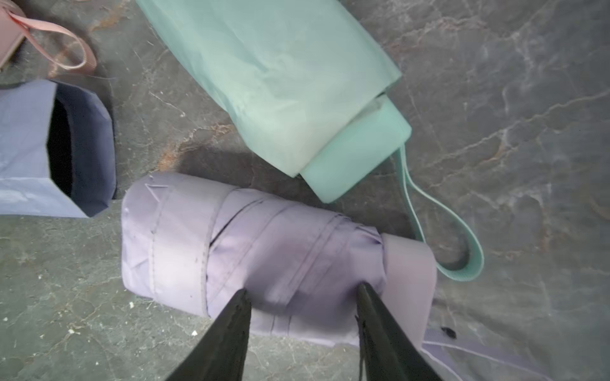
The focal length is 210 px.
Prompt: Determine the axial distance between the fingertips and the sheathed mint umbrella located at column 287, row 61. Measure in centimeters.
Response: 4.1

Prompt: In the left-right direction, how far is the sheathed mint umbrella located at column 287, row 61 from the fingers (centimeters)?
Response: 0.7 left

